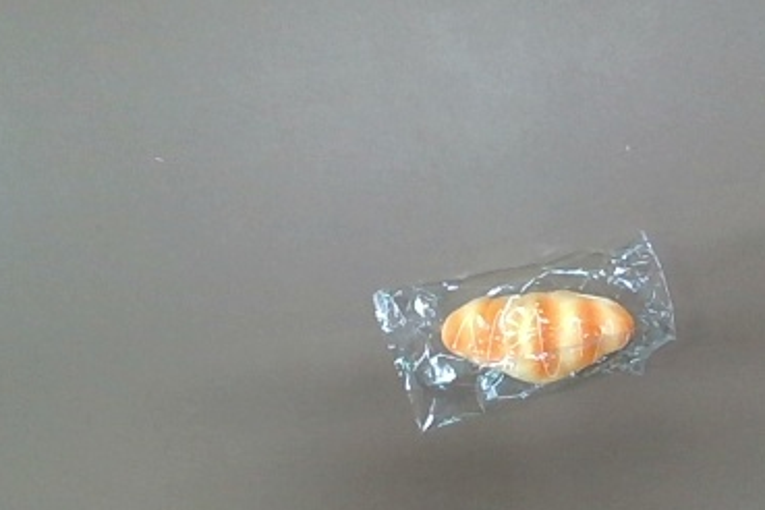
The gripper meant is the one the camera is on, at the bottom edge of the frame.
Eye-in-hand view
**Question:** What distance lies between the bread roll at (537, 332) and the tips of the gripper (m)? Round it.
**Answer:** 0.39 metres from the fingertips.

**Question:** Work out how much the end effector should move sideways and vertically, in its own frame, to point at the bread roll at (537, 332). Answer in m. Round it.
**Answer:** Go 0.04 metres to the right and 0.08 metres down.

